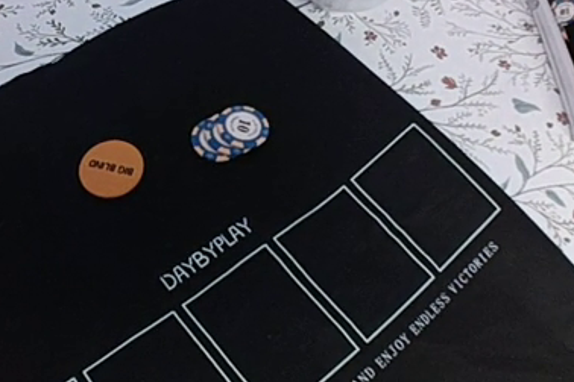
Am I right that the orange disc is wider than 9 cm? No.
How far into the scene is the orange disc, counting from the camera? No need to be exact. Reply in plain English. The orange disc sits 37 cm from the camera.
